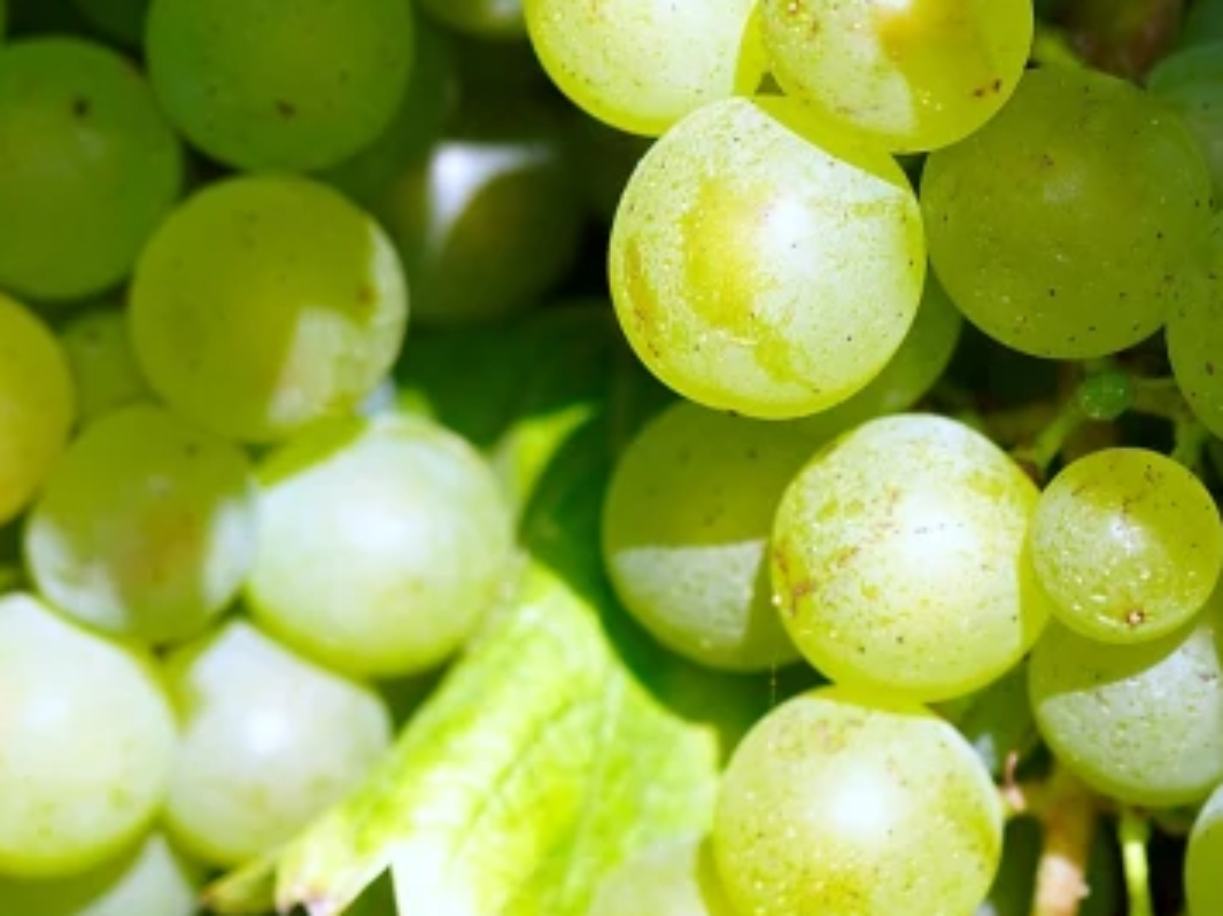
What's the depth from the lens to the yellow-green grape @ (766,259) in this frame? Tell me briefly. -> 20.7 cm.
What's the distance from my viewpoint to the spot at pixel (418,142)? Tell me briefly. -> About 24.6 cm.
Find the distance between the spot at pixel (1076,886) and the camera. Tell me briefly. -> About 22.3 cm.
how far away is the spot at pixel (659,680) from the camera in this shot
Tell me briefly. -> About 24.3 cm from the camera.
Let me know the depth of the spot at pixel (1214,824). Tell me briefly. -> The depth is 21.5 cm.
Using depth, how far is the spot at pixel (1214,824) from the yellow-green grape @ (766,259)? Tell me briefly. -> About 3.7 cm, straight-line.
